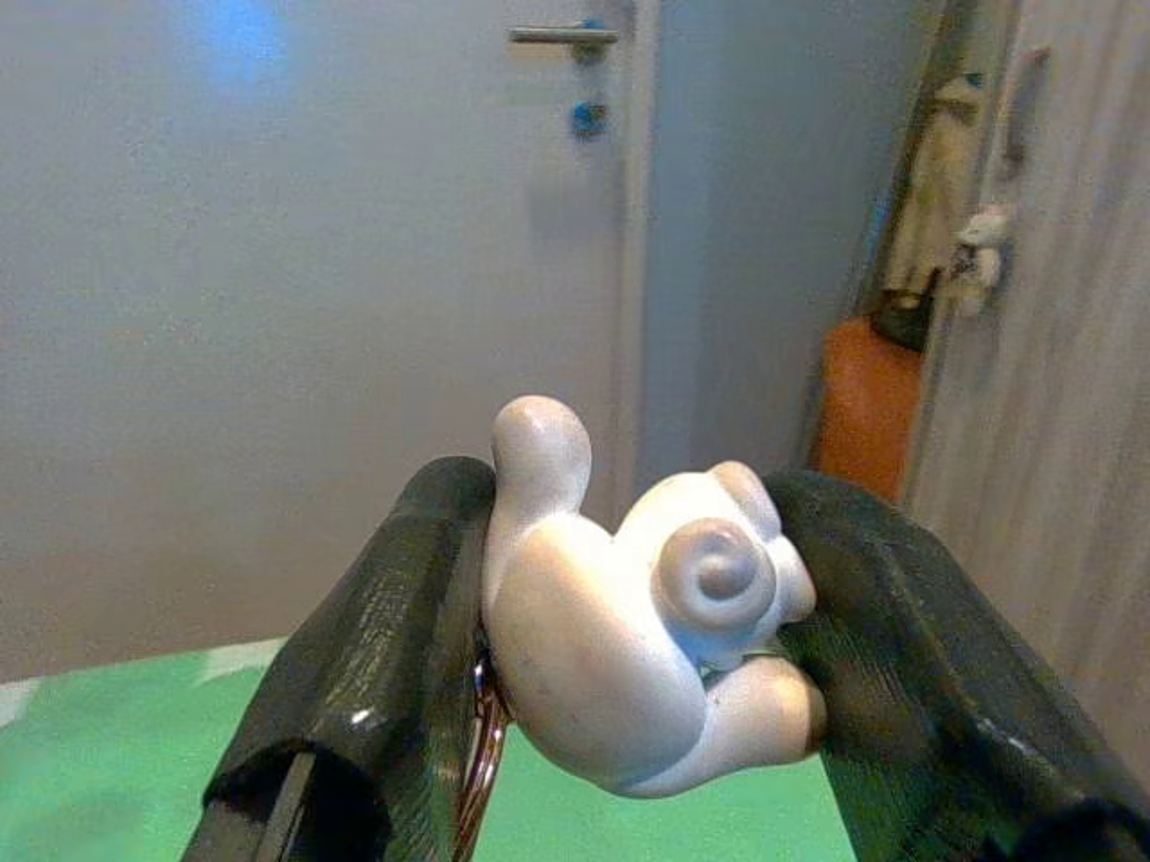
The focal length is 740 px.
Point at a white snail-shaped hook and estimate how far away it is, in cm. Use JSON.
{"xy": [631, 620], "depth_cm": 7.2}
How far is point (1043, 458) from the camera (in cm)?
74.0
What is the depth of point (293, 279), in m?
0.821
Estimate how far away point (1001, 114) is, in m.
0.724
